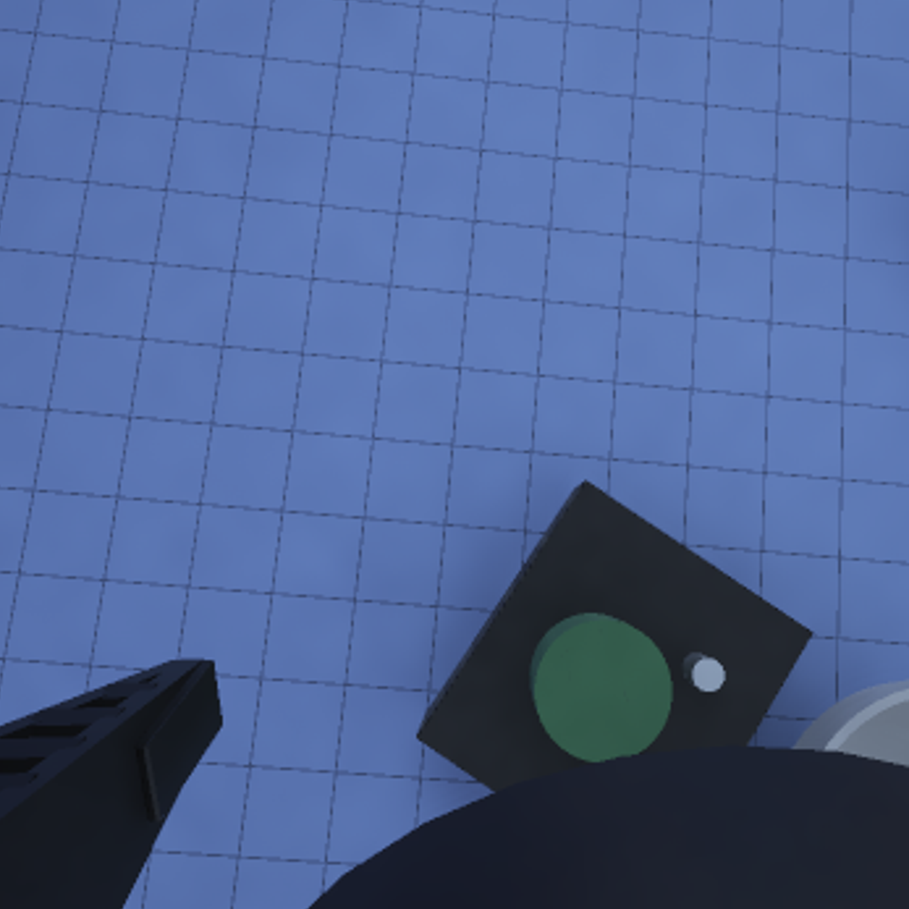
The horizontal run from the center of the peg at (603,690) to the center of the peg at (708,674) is 0.030 m.
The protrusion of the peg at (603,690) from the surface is 0.022 m.
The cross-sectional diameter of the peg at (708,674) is 0.009 m.
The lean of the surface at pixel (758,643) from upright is 90°.
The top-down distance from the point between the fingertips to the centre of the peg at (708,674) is 0.046 m.
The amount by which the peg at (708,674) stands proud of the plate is 0.011 m.
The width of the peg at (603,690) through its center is 0.035 m.
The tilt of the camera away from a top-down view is 8°.
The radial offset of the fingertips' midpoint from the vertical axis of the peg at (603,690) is 0.021 m.
